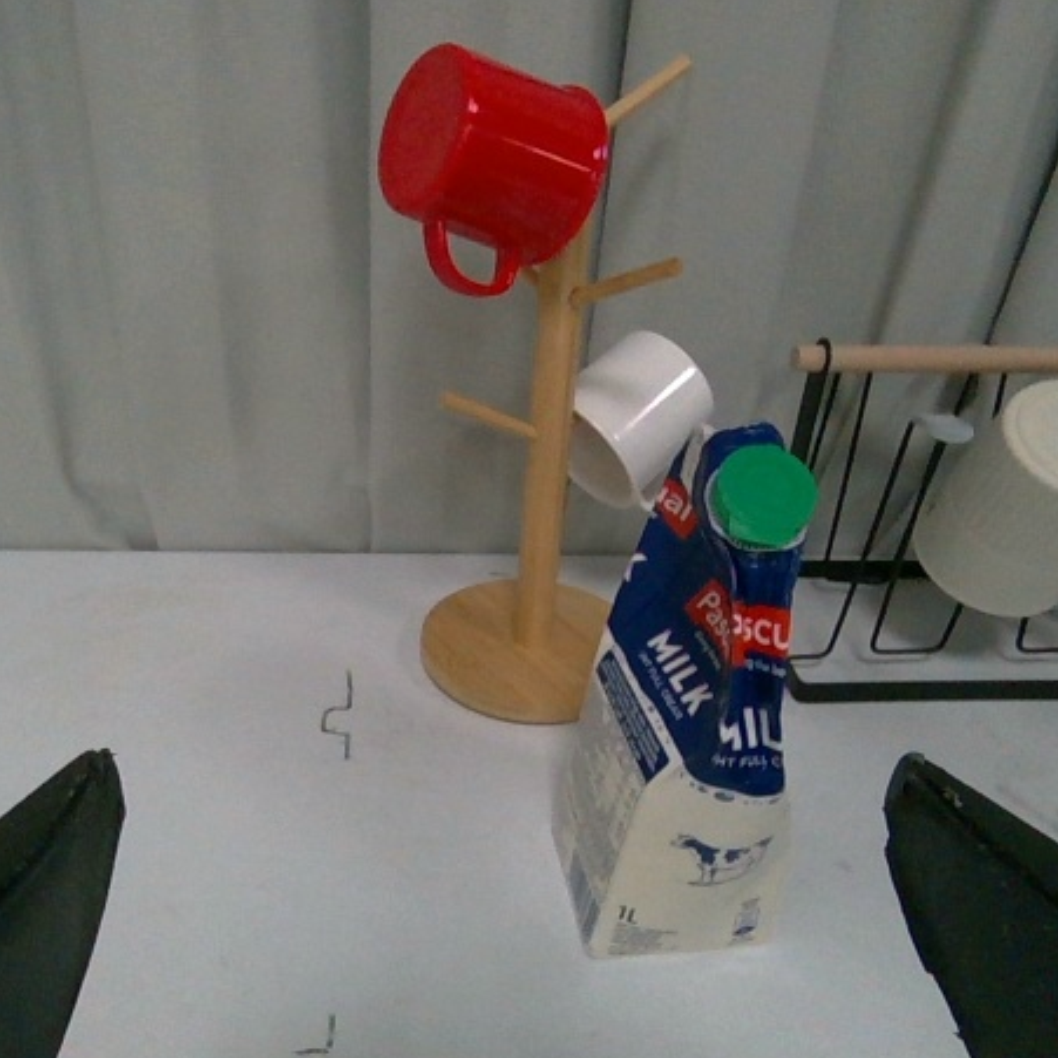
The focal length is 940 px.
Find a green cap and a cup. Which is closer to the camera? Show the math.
Green cap: at (763, 496), depth ≈ 28.0 cm
Cup: at (491, 151), depth ≈ 35.3 cm
Comparison: 28.0 < 35.3
Closer to the camera: green cap
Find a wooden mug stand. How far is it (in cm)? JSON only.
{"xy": [507, 643], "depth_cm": 53.0}
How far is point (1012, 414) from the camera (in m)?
0.43
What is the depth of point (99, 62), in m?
0.45
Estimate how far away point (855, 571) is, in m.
0.60
